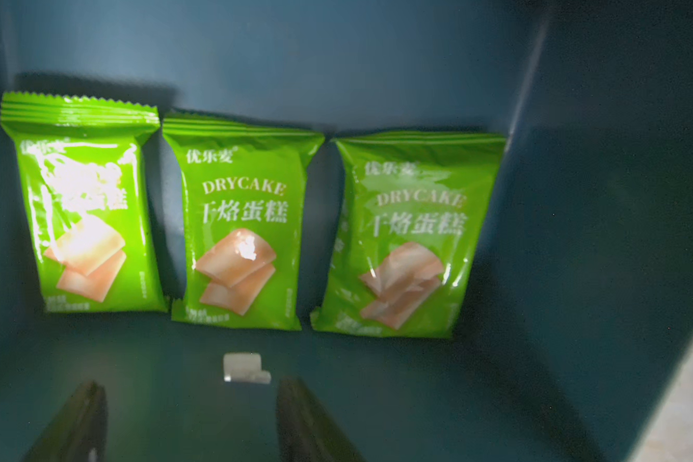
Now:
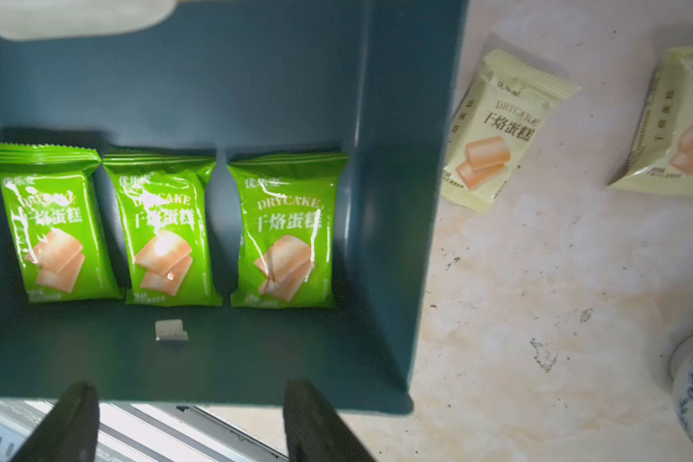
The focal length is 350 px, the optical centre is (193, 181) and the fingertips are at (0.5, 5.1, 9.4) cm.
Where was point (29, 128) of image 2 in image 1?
[59, 76]
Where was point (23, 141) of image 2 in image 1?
[51, 90]
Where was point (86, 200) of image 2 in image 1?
[135, 179]
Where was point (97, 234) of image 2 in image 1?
[146, 226]
